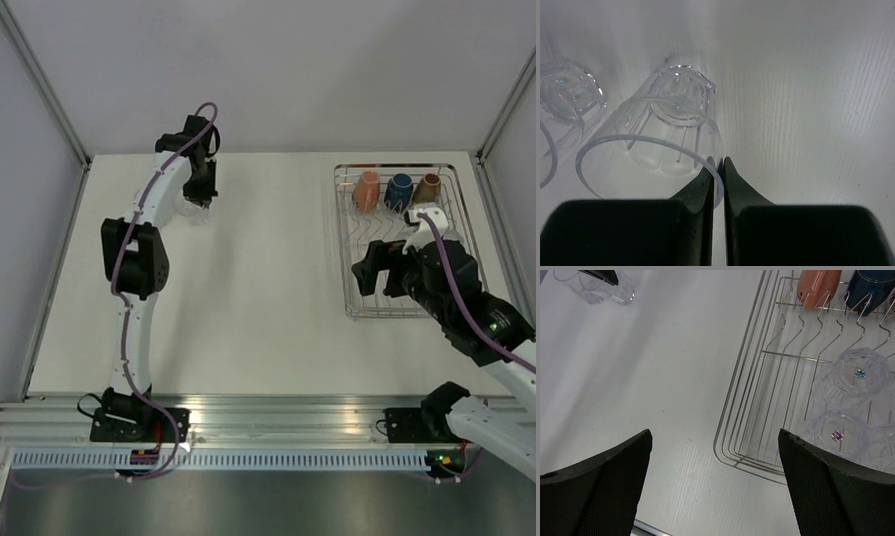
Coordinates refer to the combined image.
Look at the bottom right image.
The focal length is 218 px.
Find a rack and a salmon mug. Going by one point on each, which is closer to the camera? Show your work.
Rack: at (728, 436), depth ≈ 39.8 cm
Salmon mug: at (816, 287), depth ≈ 34.4 cm
Comparison: 34.4 < 39.8
Closer to the camera: salmon mug
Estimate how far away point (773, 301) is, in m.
0.45
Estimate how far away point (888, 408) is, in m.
0.35
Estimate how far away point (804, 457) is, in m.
0.10
